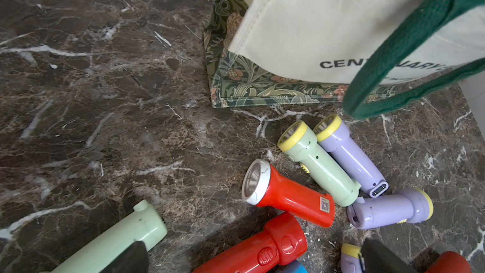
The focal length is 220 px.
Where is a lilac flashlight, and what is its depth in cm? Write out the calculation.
Position in the image: (406, 206)
Edges: (347, 213), (432, 203)
Span in the image = √((432 - 347)² + (213 - 203)²) = 86 px
Actual span ≈ 12.3 cm
Distance from the camera = focal length · actual span / span in the image = 220 · 12.3 / 86 = 31.5 cm
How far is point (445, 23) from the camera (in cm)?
11.1
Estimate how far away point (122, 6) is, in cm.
27.6
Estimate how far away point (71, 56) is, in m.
0.241
